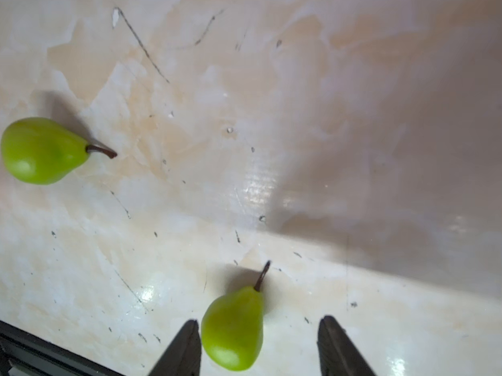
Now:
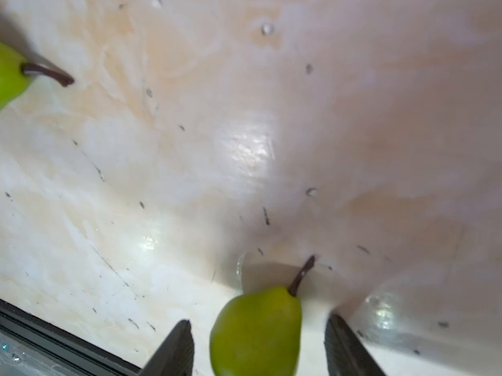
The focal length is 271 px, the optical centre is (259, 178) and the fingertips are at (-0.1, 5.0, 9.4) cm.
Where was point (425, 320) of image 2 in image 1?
[342, 302]
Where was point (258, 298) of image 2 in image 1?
[233, 294]
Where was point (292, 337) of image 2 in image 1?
[255, 317]
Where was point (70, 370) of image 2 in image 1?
out of view
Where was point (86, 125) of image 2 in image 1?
[122, 181]
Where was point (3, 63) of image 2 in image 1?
[77, 146]
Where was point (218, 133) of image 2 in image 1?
[205, 185]
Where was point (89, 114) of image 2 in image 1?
[125, 174]
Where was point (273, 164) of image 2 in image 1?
[239, 203]
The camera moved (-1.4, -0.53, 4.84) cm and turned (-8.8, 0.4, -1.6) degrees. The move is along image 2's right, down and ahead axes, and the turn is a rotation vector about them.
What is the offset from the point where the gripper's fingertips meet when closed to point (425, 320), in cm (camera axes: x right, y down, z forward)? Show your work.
In image 1: (342, 302)
Lens distortion: small
With the camera's turn undone = (342, 302) rotated by (8.8, -0.4, 1.6) degrees = (333, 256)
Disparity in x = 333 − 425 = -92 px
Pixels from centre = 333 − 259 = 74 px
Depth = (focal length × move right − pixels from centre × move ahead) ÷ disparity = (271 × (-1.4) − 74 × 4.84) ÷ (-92) = (-379.4 − 358.16) ÷ (-92) = -737.56 ÷ (-92) = 8.0 cm
Right of the camera ≈ 5.0 cm
Down from the camera ≈ 3.9 cm
From the fingertips = (right, down, depth) − fingertips = (5.0, 3.9, 8.0) − (-0.1, 5.0, 9.4) = (5.1, -1.1, -1.4) cm
Between the fingers? no
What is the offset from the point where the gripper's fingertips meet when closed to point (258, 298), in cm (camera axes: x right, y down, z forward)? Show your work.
In image 1: (233, 294)
Lens distortion: small
With the camera's turn undone = (233, 294) rotated by (8.8, -0.4, 1.6) degrees = (230, 247)
Disparity in y = 247 − 298 = -51 px
Pixels from centre = 247 − 178 = 69 px
Depth = (focal length × move down − pixels from centre × move ahead) ÷ disparity = (271 × (-0.53) − 69 × 4.84) ÷ (-51) = (-143.63 − 333.96) ÷ (-51) = -477.59 ÷ (-51) = 9.4 cm
Right of the camera ≈ 0.0 cm
Down from the camera ≈ 3.9 cm
From the fingertips = (right, down, depth) − fingertips = (0.0, 3.9, 9.4) − (-0.1, 5.0, 9.4) = (0.1, -1.1, 0.0) cm
Between the fingers? maybe
